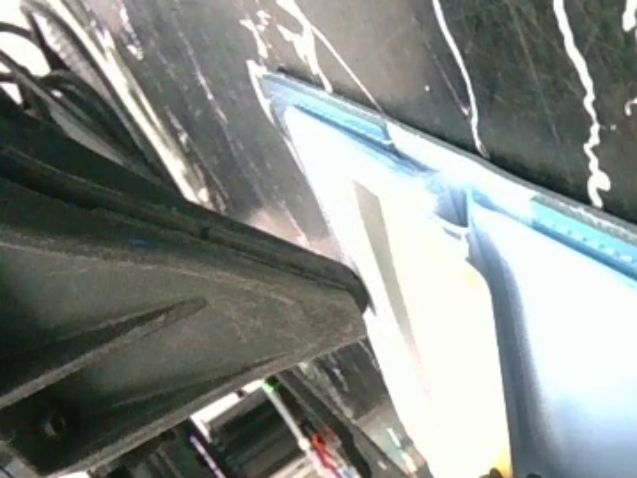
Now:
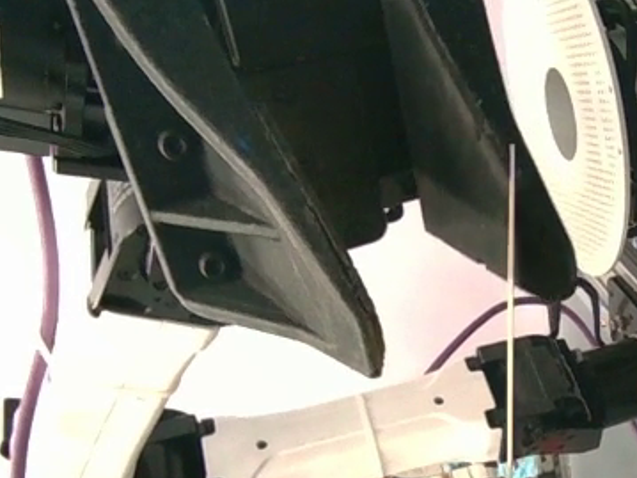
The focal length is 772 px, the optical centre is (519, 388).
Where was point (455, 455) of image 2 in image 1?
out of view
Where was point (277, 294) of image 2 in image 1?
moved
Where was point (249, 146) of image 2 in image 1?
moved
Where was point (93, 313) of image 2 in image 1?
out of view
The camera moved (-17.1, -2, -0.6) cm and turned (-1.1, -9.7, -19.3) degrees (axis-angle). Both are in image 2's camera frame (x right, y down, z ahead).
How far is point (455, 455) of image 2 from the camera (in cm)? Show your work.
Same point in image 1: out of view, so can't triangulate
Estimated depth ≈ 53.5 cm
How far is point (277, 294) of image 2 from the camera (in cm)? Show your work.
Same point in image 1: it moved, so can't triangulate
Estimated depth ≈ 17.5 cm
